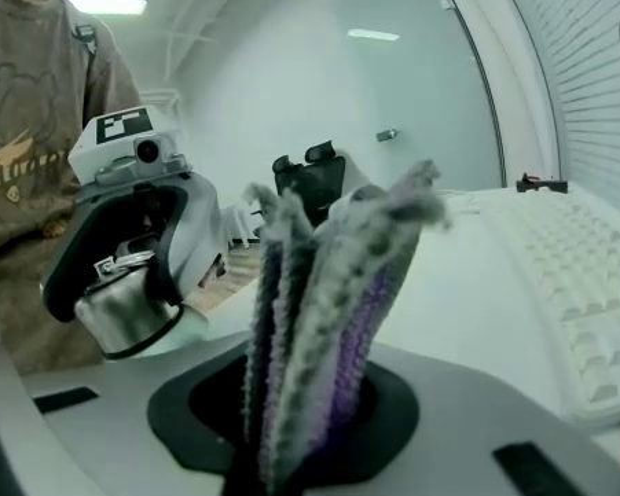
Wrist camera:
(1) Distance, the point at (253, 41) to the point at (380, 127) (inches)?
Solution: 72.9 inches.
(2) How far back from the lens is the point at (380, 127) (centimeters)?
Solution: 149.7 centimeters.
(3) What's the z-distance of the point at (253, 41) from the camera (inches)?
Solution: 66.3 inches.
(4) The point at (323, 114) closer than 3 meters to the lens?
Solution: Yes.
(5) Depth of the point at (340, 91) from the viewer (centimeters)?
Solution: 152.5 centimeters.
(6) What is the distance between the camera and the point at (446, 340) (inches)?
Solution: 6.0 inches.
